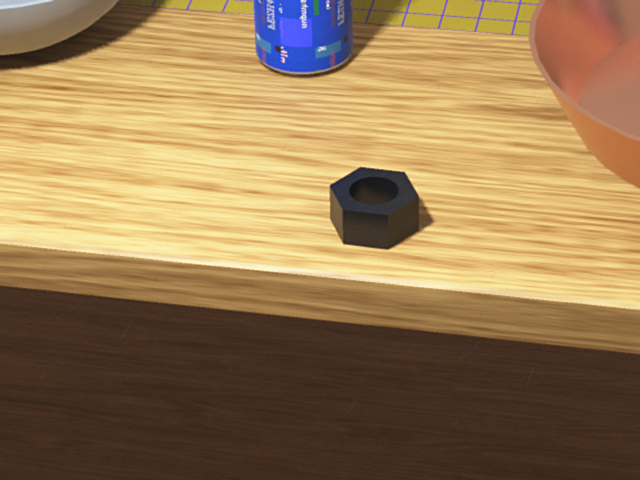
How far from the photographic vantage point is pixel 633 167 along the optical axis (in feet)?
3.75

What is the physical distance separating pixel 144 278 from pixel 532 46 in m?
0.23

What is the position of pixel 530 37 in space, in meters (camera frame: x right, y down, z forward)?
(0.108, -0.104, 1.196)

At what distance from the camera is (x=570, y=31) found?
1.24 metres

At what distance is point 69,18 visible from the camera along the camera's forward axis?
1240mm

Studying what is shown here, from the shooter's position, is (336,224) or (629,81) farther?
(629,81)

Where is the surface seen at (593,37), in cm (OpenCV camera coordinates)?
(14.7, -10.9, 125.5)

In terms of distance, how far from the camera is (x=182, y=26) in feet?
4.28

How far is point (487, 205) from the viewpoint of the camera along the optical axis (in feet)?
3.78

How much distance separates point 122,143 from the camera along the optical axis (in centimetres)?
120.7

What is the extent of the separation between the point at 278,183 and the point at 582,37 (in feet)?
0.64

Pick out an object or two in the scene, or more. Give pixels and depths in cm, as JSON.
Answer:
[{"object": "nut", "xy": [374, 208], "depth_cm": 111.6}]

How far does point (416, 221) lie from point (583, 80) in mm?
161

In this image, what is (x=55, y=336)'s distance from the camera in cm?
217.0

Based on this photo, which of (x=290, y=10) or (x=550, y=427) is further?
(x=550, y=427)

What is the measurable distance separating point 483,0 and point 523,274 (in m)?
0.26

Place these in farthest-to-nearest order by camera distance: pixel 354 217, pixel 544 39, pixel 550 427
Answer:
pixel 550 427, pixel 544 39, pixel 354 217

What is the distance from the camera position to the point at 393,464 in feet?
6.59
